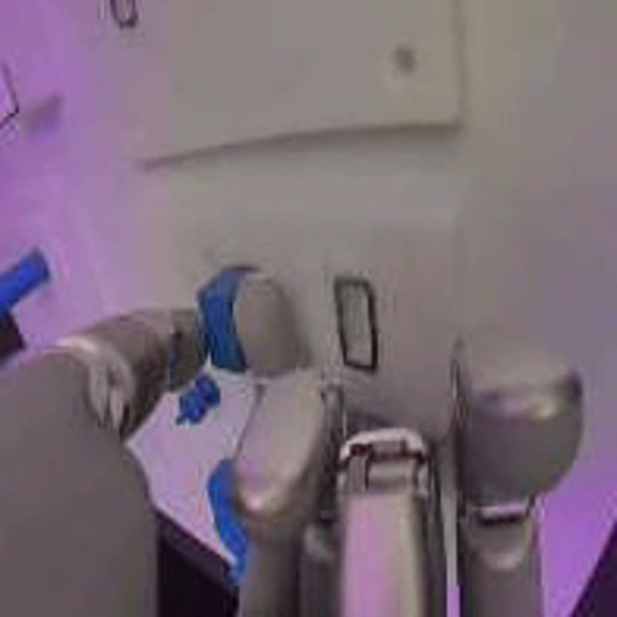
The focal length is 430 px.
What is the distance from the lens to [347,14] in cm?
8.4

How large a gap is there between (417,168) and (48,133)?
0.536 feet

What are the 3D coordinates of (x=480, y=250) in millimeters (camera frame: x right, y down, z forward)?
(40, -12, 98)

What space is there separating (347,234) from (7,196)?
9.03 inches

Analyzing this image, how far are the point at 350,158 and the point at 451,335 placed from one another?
43 millimetres

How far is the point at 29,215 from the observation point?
0.710 feet

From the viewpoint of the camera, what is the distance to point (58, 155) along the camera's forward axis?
0.172m

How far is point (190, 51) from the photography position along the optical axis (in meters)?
0.108

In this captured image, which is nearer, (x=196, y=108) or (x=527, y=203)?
(x=527, y=203)

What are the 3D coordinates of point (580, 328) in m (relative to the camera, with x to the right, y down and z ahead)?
(0.064, 0.002, 0.091)

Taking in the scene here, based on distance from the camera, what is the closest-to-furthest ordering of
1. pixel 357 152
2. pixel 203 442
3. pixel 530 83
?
pixel 530 83 < pixel 357 152 < pixel 203 442

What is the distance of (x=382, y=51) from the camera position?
0.084 metres

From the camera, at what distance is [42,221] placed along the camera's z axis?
0.689 ft

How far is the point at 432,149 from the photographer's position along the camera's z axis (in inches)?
3.70

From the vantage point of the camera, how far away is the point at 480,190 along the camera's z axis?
0.092m

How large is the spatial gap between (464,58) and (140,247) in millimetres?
133

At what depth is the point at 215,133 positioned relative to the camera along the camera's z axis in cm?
11.6

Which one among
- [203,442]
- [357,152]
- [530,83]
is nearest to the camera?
[530,83]

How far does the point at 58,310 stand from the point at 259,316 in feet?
0.641

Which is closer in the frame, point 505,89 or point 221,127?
point 505,89

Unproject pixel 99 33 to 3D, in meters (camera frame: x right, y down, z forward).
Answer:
(-0.065, -0.076, 0.123)

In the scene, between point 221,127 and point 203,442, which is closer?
point 221,127

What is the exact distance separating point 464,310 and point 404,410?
0.030m
